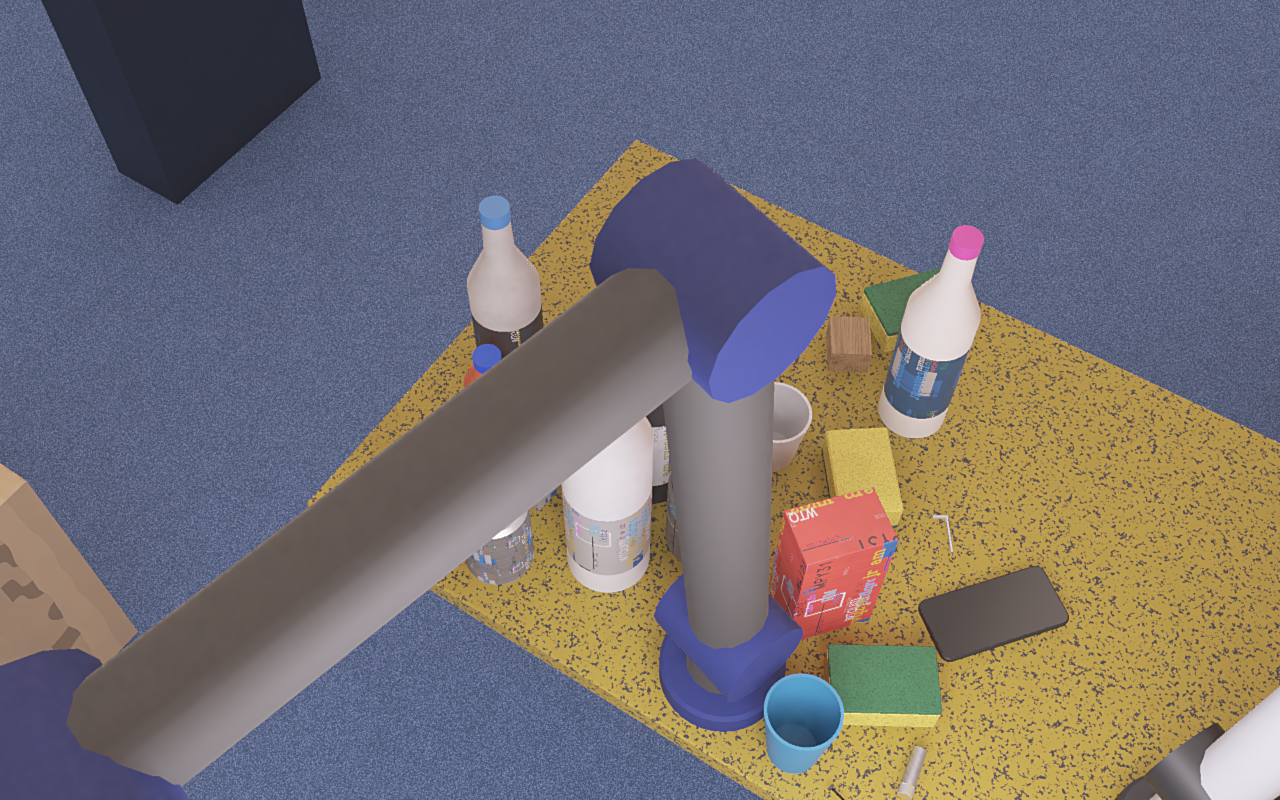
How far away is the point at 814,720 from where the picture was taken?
1.28 meters

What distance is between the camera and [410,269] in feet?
8.37

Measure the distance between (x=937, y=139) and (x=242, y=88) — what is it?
142.6 centimetres

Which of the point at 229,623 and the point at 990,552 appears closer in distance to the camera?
the point at 229,623

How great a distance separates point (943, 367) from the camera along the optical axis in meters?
1.38

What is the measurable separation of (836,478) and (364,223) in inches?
58.39

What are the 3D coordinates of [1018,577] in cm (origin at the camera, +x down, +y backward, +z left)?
(18.7, -138.9, -39.9)

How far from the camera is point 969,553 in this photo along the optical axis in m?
1.41

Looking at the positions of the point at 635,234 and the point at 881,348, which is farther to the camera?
the point at 881,348

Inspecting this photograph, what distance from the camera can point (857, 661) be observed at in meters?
1.30

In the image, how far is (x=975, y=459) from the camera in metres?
1.48

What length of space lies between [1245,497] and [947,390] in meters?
0.36

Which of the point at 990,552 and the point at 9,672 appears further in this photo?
the point at 990,552

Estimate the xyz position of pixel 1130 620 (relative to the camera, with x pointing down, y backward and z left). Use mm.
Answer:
(229, -1372, -510)

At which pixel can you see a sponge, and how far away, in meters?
[885,684], 1.288 meters

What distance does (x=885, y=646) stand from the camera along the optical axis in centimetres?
131.0

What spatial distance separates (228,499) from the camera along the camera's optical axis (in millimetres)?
2263

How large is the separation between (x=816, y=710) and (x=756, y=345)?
0.64 m
